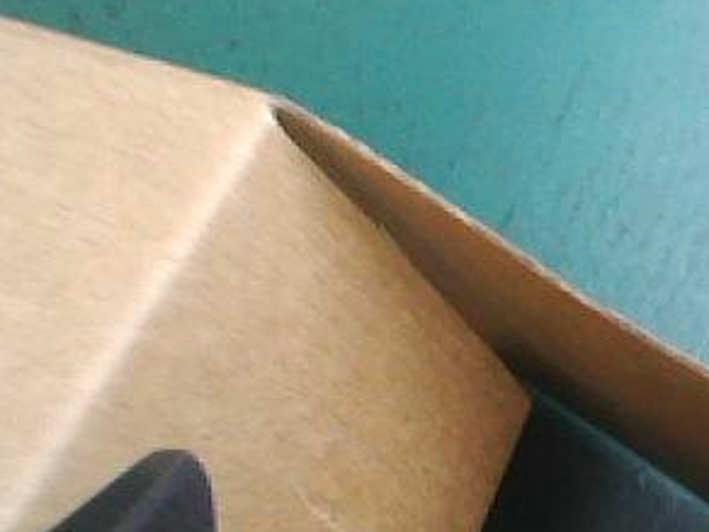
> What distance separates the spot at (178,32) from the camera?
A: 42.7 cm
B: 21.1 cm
A
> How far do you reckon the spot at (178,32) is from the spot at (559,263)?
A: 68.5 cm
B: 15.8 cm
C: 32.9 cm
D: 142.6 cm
B
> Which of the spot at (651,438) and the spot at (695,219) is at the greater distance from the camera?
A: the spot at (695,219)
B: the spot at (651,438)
A
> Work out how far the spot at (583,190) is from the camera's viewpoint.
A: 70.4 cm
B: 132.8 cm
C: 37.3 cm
C
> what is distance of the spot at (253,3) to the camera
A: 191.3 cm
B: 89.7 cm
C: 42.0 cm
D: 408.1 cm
C
